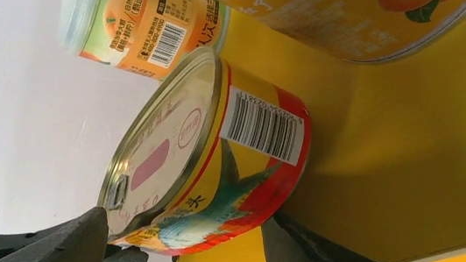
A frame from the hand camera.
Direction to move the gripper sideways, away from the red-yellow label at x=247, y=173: left.
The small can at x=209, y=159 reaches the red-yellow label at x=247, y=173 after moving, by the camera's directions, 1.2 cm to the right, 0.5 cm down and 0.5 cm forward.
